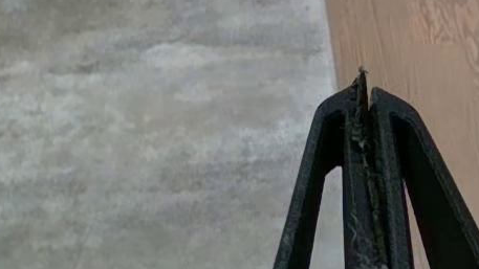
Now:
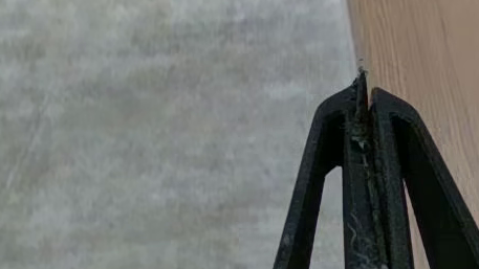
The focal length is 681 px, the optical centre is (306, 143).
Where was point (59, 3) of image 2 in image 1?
[98, 144]
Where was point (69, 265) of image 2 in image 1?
out of view
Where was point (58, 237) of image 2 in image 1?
out of view
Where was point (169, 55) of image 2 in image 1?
[192, 192]
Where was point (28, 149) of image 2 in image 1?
out of view
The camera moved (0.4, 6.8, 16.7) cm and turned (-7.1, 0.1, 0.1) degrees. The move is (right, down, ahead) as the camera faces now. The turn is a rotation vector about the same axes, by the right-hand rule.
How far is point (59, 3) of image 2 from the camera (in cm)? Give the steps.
In image 1: (98, 144)
Lens distortion: small
Without the rotation = (98, 144) rotated by (7.1, -0.1, -0.1) degrees = (95, 60)
Parallax in y = 60 - 3 = 57 px
Pixels from centre = 60 - 143 = -83 px
Depth = (focal length * move down - pixels from centre * move ahead) / parallax = (681 * 6.8 - (-83) * 16.7) / 57 = (4630.8 - (-1386.1)) / 57 = 6016.9 / 57 = 105.6 cm
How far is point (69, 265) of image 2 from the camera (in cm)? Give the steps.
In image 1: out of view, so can't triangulate
Depth by eye ~ 80.6 cm
